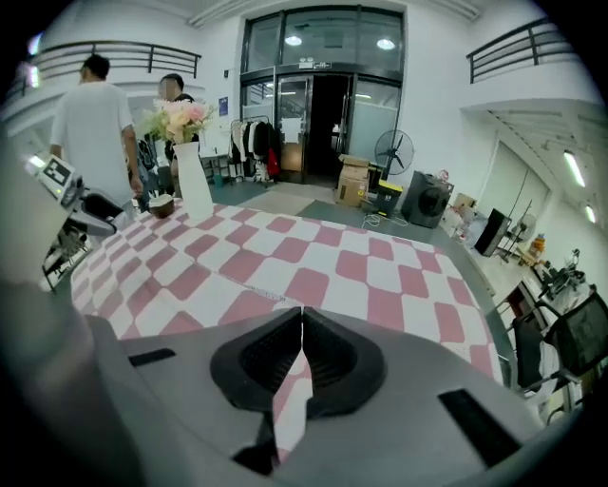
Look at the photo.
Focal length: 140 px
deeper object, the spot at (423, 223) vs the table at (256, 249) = The spot at (423, 223).
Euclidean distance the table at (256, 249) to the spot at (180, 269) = 174 millimetres.
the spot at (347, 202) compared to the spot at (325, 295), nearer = The spot at (325, 295).
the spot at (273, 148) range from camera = 2764 millimetres.
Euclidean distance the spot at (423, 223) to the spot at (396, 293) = 2654 millimetres.
